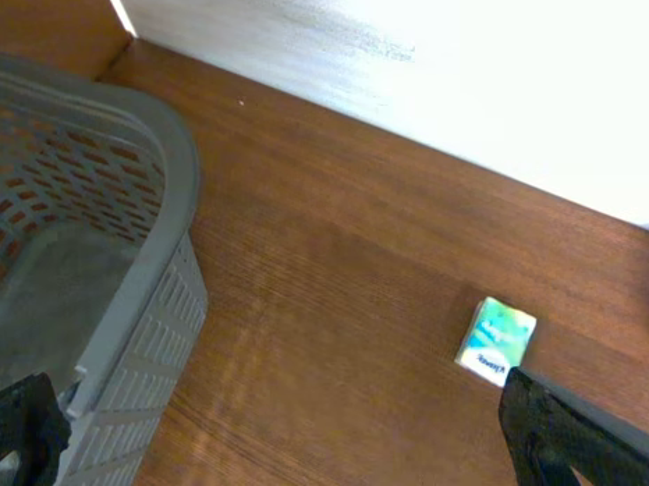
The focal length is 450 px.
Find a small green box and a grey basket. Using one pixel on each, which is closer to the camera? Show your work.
Small green box: pixel (493, 341), depth: about 45.4 cm
Grey basket: pixel (116, 139), depth: about 29.3 cm
Compare the depths: 29.3 < 45.4
Closer to the camera: grey basket
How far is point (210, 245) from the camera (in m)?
0.545
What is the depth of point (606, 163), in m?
0.463
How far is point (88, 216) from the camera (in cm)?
50.1
